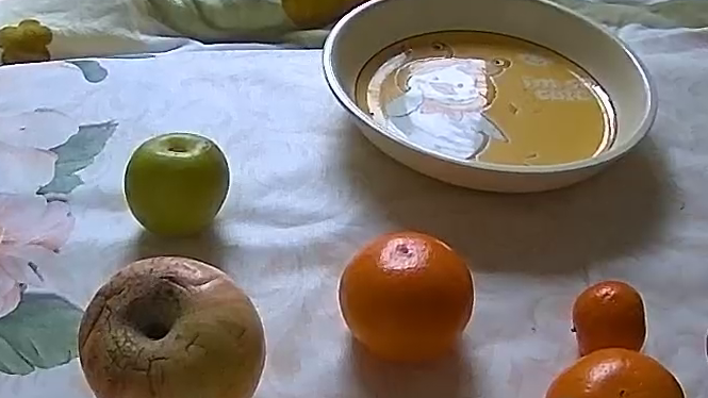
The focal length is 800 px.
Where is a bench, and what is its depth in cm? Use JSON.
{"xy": [243, 96], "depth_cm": 48.9}
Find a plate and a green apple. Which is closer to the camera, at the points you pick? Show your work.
Plate: at (631, 85), depth ≈ 44.8 cm
Green apple: at (176, 183), depth ≈ 37.4 cm
Comparison: 37.4 < 44.8
Closer to the camera: green apple
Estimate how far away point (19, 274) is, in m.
0.385
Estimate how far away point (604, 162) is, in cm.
38.2
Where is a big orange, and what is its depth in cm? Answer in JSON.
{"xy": [405, 295], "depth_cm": 32.0}
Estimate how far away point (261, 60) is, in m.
0.519
